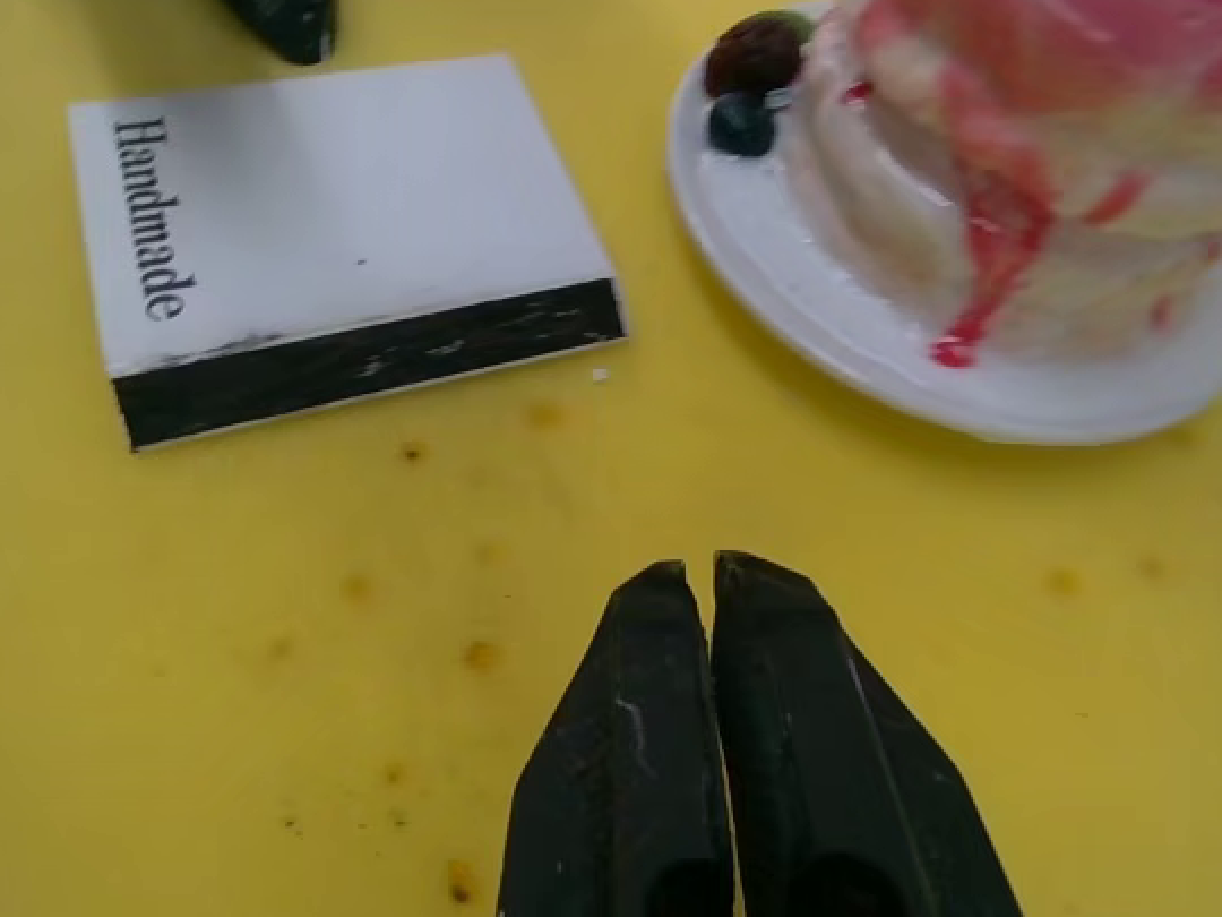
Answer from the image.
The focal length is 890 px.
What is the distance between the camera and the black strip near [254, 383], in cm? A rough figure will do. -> 14
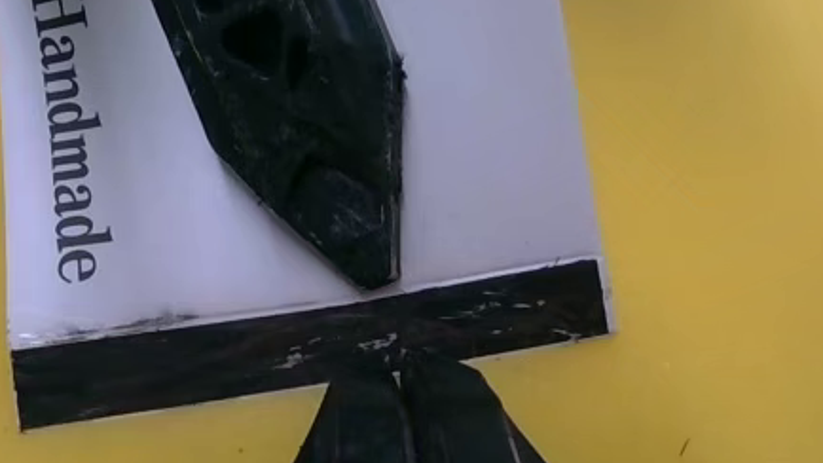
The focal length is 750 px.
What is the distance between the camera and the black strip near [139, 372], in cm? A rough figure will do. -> 10
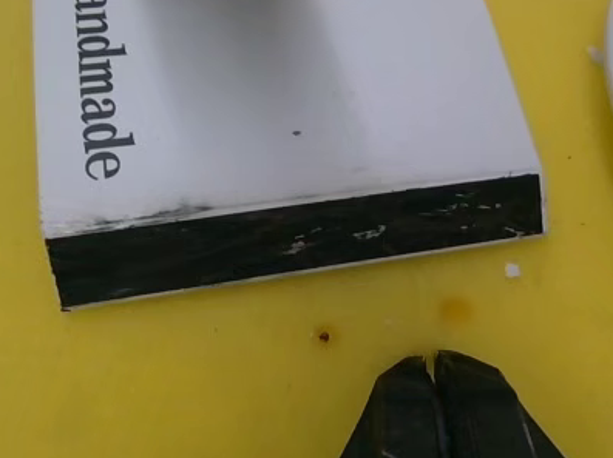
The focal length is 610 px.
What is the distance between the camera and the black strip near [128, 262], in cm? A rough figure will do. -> 10
